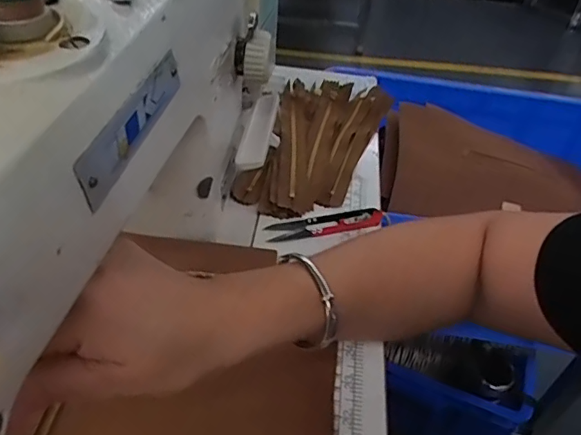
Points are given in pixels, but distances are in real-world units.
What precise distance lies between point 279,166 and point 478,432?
0.605 metres

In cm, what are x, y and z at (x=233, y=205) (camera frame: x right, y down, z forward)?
(-5.1, -1.1, 46.0)

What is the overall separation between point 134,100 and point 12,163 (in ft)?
0.265

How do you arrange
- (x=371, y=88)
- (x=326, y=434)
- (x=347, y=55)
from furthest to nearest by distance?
(x=347, y=55) → (x=371, y=88) → (x=326, y=434)

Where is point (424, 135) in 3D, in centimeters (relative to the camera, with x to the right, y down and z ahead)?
(18.7, -11.4, 71.5)

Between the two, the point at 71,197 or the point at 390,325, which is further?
the point at 390,325

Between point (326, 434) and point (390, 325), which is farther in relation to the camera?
point (390, 325)

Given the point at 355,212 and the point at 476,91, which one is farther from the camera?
the point at 476,91

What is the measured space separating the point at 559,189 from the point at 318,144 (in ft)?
1.420

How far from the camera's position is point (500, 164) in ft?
2.341

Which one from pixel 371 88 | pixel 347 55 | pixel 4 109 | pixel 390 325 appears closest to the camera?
pixel 4 109

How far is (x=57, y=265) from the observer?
18.5cm

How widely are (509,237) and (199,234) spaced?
23.2 centimetres

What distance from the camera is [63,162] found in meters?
0.183

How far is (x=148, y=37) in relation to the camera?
0.247 metres

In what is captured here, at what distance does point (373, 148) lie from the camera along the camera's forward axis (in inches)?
21.13

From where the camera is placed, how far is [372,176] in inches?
19.80

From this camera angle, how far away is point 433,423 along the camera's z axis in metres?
0.860

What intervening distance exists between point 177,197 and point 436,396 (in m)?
0.615

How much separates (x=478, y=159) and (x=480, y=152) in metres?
0.011

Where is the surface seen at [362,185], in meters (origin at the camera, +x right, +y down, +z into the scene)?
(0.070, -0.031, 0.497)

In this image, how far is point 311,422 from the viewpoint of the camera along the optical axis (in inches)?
12.54

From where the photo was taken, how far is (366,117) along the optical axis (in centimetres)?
58.1
